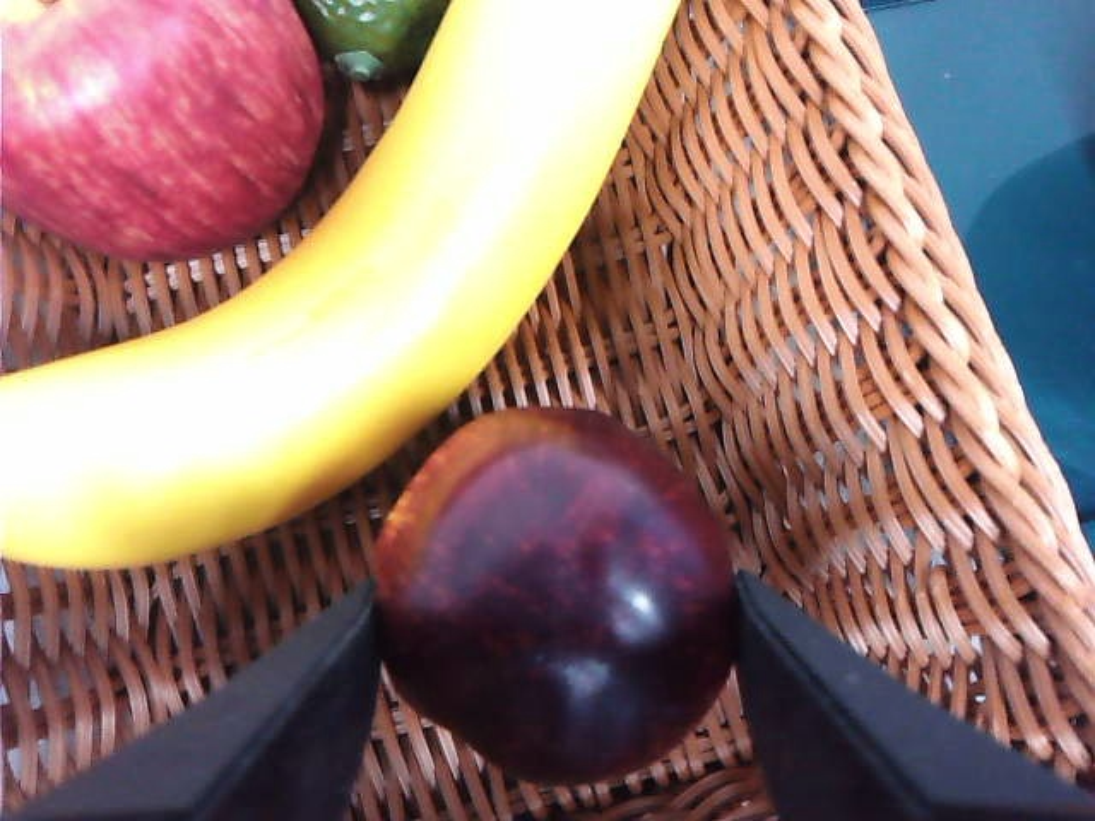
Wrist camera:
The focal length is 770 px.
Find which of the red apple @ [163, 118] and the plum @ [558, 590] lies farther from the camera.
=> red apple
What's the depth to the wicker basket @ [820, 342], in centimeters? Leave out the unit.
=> 14.9
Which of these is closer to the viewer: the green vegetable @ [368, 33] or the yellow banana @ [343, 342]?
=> yellow banana
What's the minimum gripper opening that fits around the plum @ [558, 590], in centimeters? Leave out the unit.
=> 5.3
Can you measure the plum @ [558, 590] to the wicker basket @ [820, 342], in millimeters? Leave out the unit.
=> 79
